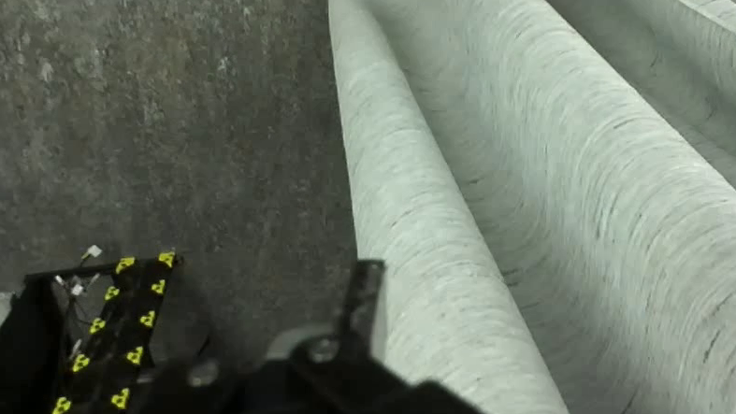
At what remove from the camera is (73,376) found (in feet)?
4.603

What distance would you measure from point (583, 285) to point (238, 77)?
3.829ft

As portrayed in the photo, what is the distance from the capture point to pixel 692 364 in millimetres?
301

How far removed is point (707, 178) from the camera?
33.4 centimetres

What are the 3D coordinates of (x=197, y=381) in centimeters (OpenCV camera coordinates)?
(-2.6, 2.7, 10.9)

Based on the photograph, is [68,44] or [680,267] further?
[68,44]

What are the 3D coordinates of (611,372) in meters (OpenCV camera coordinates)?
(0.139, 0.095, 0.382)

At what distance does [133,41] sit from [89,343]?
0.622 meters

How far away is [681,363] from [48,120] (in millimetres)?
1454

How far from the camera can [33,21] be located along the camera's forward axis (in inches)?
54.78

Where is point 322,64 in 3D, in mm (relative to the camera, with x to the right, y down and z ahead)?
(-95, -303, 1462)

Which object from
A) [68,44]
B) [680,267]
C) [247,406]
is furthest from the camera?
[68,44]

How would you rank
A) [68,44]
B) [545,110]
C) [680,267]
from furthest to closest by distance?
[68,44] → [545,110] → [680,267]

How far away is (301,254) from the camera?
171.5cm

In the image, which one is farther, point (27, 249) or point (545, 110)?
point (27, 249)

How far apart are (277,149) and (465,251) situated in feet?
3.951

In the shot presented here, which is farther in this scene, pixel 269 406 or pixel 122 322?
pixel 122 322

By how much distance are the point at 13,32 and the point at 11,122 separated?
0.644ft

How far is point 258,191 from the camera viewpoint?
1.611m

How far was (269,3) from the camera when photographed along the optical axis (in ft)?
4.576

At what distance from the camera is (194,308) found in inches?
70.10

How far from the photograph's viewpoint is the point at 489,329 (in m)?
0.331

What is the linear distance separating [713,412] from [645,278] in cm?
7.3
